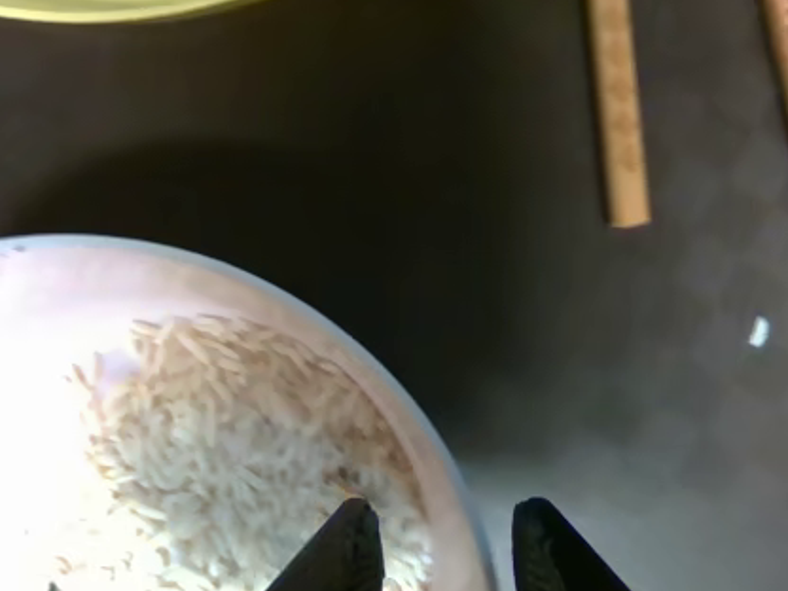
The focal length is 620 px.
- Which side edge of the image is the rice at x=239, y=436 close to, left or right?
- Left
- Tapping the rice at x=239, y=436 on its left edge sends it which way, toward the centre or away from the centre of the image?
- Toward the centre
